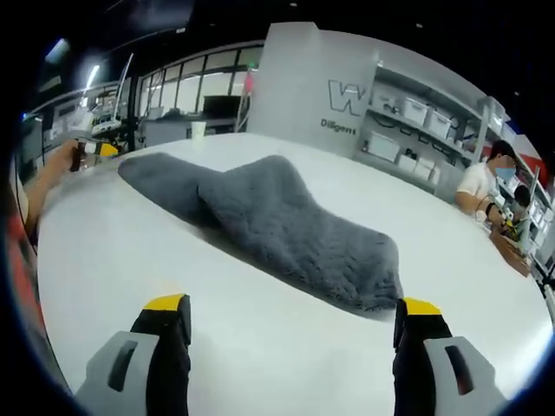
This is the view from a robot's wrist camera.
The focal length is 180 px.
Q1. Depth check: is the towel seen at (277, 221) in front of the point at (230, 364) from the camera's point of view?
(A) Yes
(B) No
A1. (B) No

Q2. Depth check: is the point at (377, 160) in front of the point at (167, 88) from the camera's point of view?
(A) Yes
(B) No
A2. (A) Yes

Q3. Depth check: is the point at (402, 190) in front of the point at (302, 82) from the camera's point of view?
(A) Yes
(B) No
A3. (A) Yes

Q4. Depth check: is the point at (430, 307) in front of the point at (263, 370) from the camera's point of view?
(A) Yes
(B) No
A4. (A) Yes

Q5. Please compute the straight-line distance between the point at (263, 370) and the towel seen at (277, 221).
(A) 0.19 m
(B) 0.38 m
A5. (A) 0.19 m

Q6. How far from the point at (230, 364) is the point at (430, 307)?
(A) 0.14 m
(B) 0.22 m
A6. (A) 0.14 m

